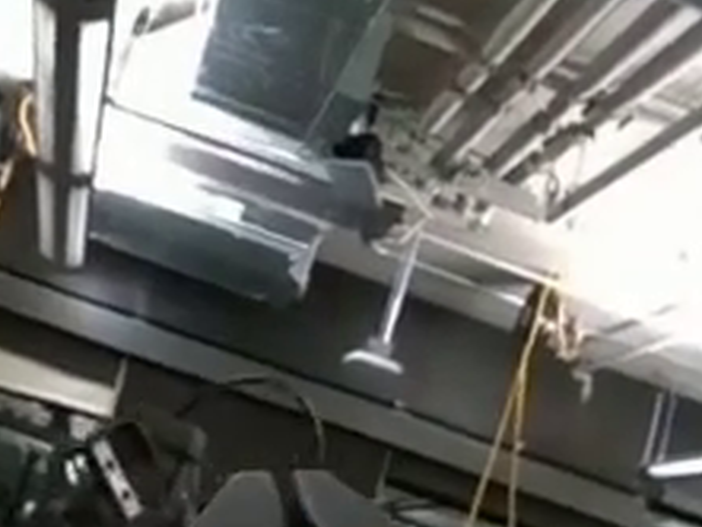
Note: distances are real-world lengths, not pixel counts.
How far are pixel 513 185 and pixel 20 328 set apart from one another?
2.34 meters

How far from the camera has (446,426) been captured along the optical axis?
16.096 feet

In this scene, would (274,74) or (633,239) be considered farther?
(633,239)

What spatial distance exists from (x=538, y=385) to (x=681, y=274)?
1009mm

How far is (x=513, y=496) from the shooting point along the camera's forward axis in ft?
15.80

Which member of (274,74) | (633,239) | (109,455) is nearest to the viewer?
(109,455)

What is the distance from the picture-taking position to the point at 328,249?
4951 mm

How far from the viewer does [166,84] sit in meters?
3.82

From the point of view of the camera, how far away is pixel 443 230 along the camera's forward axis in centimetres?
437.0

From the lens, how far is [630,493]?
489.0cm

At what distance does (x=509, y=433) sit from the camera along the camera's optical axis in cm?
489.6

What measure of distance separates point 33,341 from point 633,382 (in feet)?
9.33

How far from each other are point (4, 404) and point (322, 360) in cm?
150.0

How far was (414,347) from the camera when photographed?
5.00m

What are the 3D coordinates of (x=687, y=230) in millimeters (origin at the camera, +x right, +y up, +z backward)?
(1199, 110, -3971)

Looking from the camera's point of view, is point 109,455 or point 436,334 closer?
point 109,455

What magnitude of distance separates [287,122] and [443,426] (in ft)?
6.40

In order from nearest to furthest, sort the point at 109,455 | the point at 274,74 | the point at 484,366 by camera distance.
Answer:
the point at 109,455 → the point at 274,74 → the point at 484,366

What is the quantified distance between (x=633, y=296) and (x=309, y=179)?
143.3 cm

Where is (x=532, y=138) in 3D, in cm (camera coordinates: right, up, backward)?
(61.1, 42.8, -377.6)

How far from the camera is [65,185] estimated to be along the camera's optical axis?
161.92 inches

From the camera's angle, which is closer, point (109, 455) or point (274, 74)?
point (109, 455)

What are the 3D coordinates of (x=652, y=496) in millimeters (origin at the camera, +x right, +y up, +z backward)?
(1365, -1080, -4894)
